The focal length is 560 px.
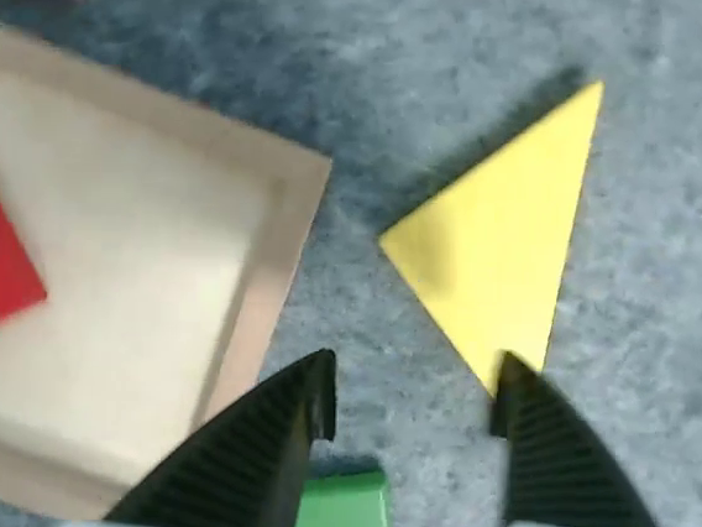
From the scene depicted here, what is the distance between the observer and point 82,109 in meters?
0.149

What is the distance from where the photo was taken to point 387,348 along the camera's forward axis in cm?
15.9

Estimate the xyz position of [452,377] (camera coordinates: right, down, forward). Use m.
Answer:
(0.029, 0.033, 0.160)

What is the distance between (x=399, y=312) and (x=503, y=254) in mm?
33

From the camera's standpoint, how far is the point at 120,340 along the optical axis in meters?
0.160

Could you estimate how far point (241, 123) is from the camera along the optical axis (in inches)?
5.75

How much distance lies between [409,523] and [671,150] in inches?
5.12

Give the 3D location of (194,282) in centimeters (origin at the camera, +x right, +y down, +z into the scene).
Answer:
(-4.3, 0.5, 15.6)

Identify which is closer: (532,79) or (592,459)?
(592,459)

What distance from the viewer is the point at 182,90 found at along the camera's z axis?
15.0 cm

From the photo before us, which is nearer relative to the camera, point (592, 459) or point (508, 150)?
point (592, 459)

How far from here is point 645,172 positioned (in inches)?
5.84

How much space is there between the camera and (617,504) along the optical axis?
80 mm

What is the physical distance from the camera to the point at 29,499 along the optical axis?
165 mm

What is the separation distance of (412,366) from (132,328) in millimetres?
79

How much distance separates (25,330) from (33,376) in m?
0.013
